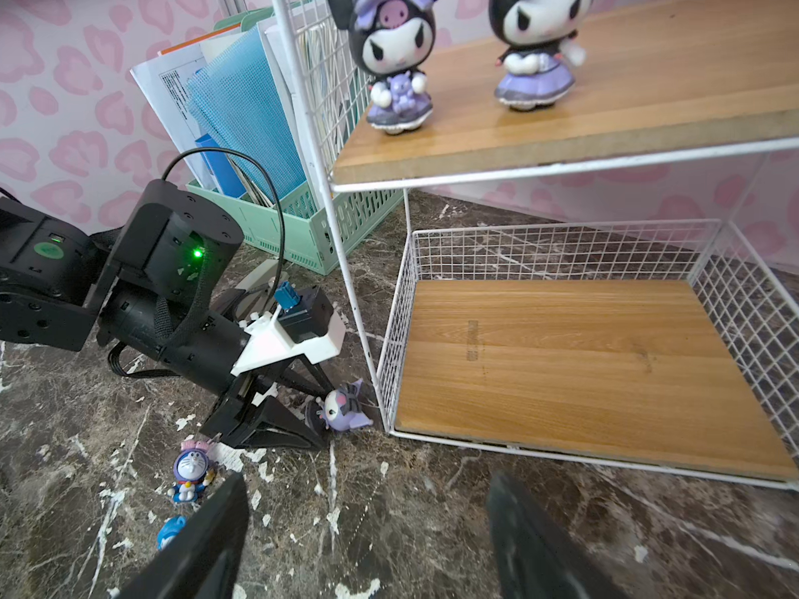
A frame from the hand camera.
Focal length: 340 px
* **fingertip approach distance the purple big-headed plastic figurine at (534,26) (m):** 0.091
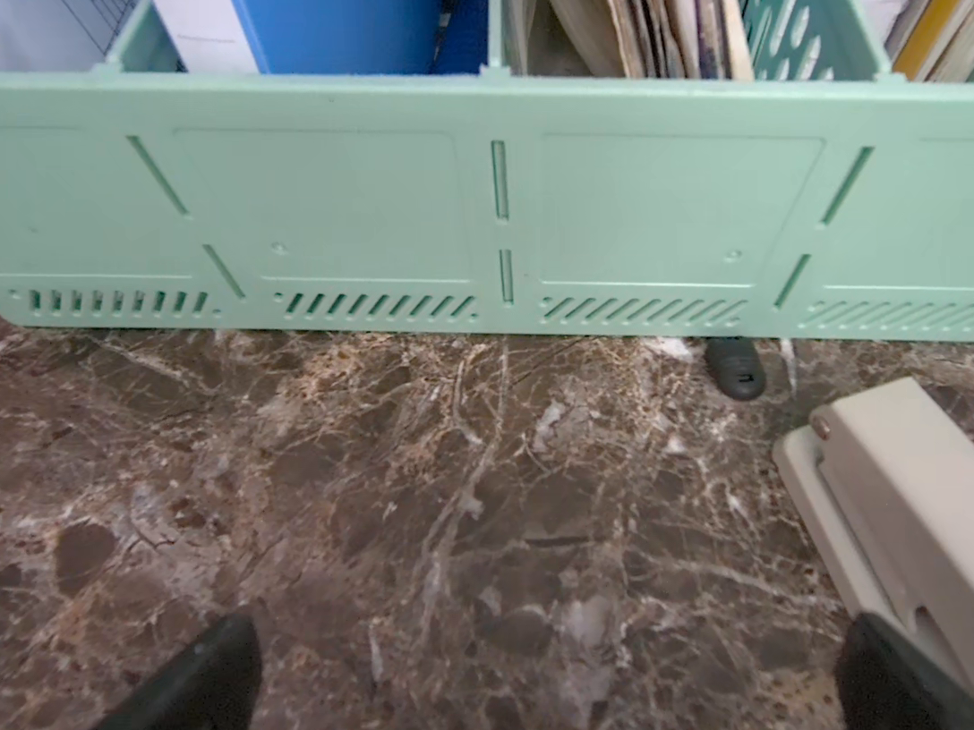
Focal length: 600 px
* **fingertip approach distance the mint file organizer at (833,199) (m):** 0.075
